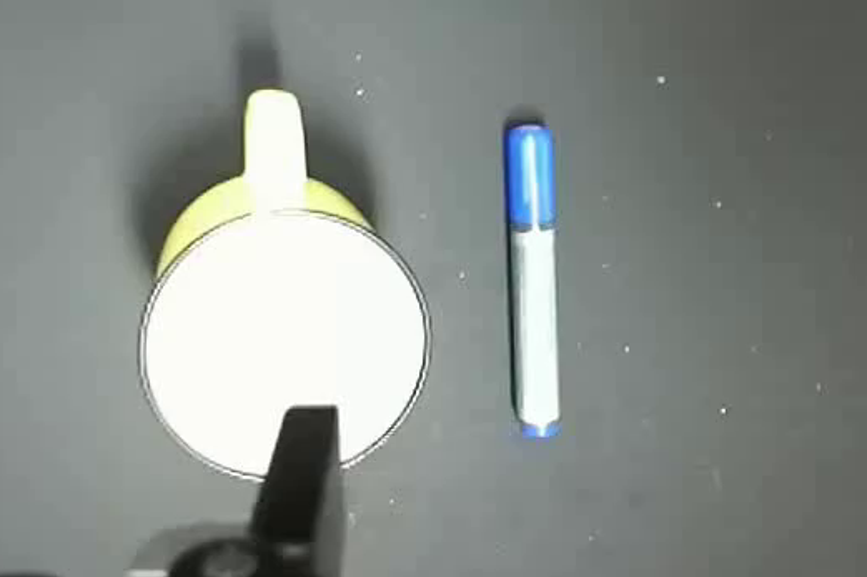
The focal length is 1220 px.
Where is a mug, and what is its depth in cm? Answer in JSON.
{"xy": [283, 325], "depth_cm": 40.0}
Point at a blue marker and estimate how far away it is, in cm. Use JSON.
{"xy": [528, 155], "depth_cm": 47.7}
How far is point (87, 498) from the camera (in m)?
0.494
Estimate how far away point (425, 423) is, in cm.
51.4
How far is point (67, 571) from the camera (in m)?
0.502
